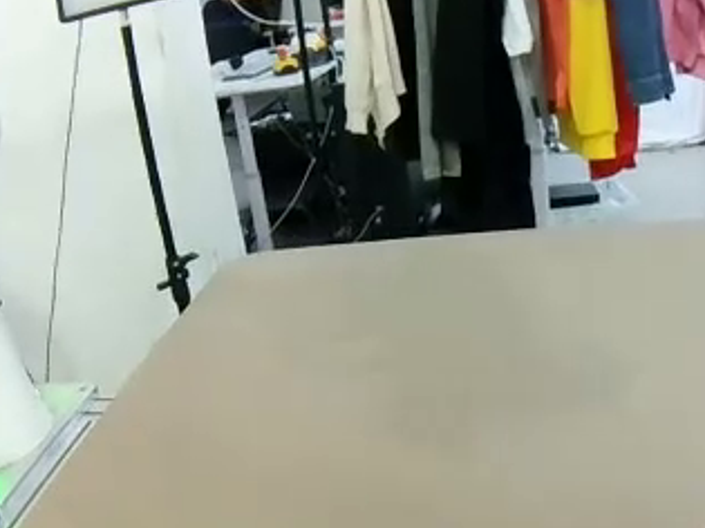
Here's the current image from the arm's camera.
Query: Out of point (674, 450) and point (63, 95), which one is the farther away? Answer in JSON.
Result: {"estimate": "point (63, 95)"}
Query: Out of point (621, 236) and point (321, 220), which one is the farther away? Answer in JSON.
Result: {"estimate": "point (321, 220)"}
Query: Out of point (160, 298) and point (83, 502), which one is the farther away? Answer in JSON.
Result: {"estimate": "point (160, 298)"}
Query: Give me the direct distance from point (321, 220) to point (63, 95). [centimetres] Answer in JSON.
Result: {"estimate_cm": 212}
